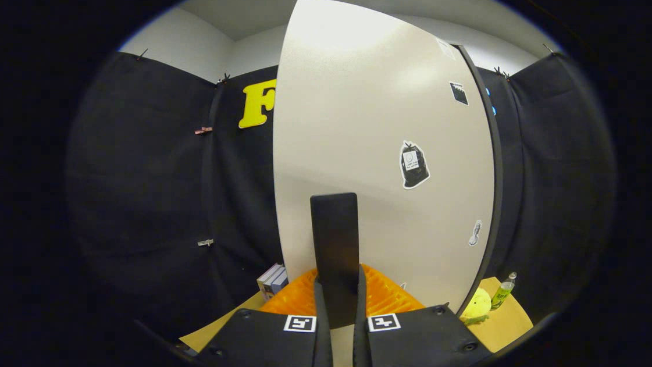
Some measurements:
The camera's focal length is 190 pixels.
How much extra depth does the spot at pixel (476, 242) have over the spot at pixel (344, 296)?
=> about 0.038 metres
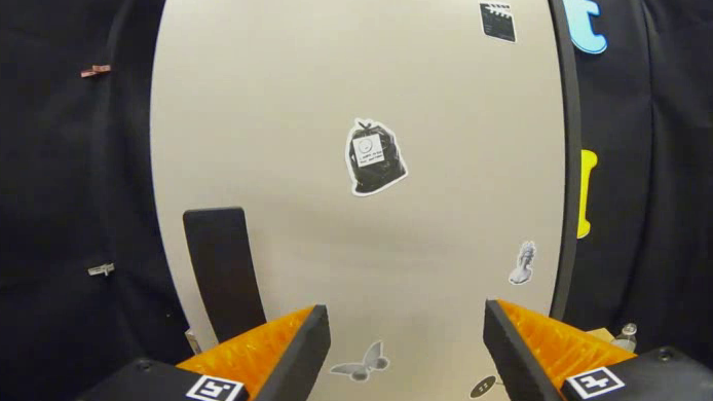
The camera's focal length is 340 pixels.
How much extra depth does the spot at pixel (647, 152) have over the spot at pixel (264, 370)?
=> about 0.723 metres
